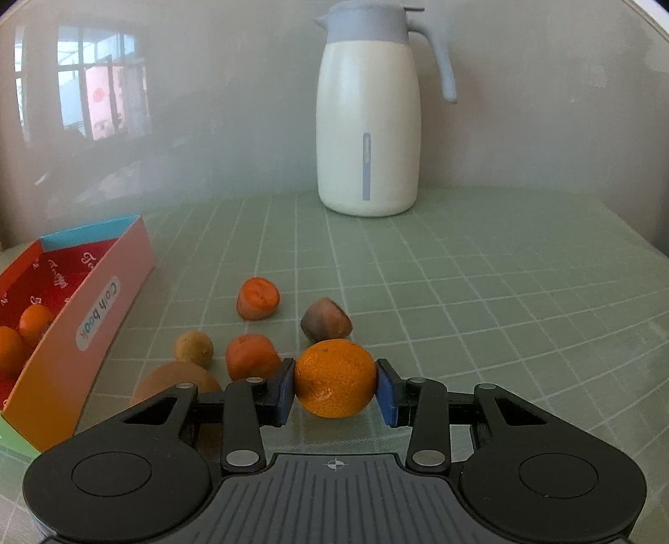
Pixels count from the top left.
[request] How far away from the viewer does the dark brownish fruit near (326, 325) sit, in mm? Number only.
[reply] 190
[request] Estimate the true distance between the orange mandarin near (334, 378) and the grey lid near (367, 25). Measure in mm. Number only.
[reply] 350
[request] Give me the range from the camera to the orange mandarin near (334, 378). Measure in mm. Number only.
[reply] 118
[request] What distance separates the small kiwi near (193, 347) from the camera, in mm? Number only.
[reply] 178
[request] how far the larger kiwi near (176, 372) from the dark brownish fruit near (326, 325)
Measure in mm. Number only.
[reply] 91
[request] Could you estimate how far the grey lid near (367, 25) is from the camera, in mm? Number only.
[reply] 271
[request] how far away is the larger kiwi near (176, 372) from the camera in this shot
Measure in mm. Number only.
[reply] 137
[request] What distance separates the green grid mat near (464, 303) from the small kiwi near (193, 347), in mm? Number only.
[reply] 203
